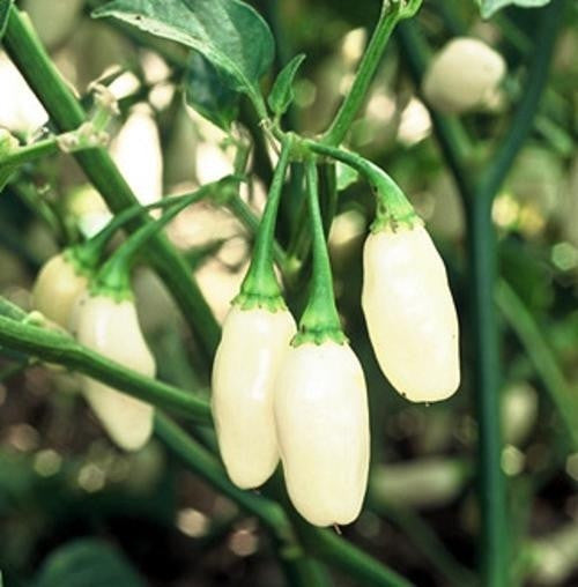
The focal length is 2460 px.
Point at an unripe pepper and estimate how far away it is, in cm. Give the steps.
Location: (323, 403)
Edges: (312, 161), (326, 525)
Apparent size = √((326 - 312)² + (525 - 161)²) = 364 px
Real size ≈ 5.9 cm
Depth = focal length · real size / apparent size = 2460 · 5.9 / 364 = 39.9 cm
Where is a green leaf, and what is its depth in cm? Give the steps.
Location: (210, 93)
Edges: (191, 52), (230, 127)
Apparent size = √((230 - 191)² + (127 - 52)²) = 85 px
Real size ≈ 1.5 cm
Depth = focal length · real size / apparent size = 2460 · 1.5 / 85 = 43.4 cm
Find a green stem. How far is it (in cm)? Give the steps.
Location: (321, 279)
Edges: (312, 158), (321, 341)
Apparent size = √((321 - 312)² + (341 - 158)²) = 183 px
Real size ≈ 3.0 cm
Depth = focal length · real size / apparent size = 2460 · 3.0 / 183 = 40.3 cm
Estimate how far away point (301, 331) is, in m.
0.404
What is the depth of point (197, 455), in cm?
53.6
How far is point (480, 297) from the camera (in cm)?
55.9
